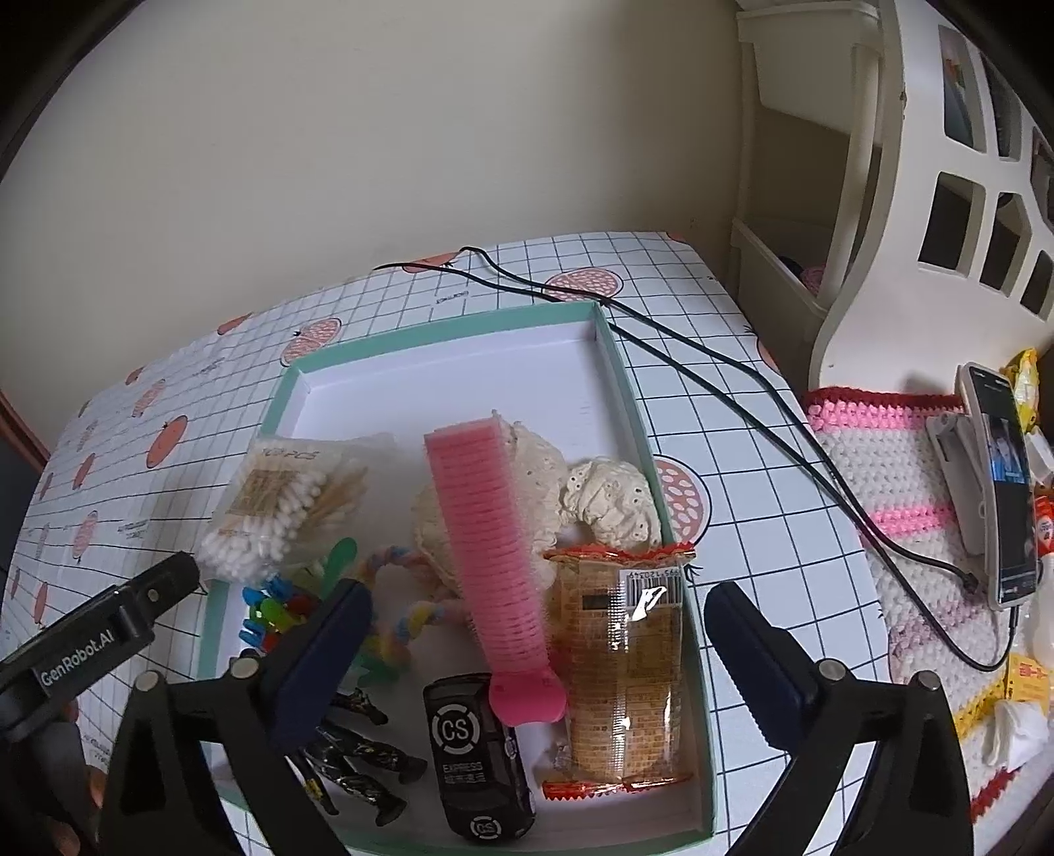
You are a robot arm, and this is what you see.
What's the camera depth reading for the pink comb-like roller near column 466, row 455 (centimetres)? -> 11 centimetres.
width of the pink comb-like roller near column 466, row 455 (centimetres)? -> 2 centimetres.
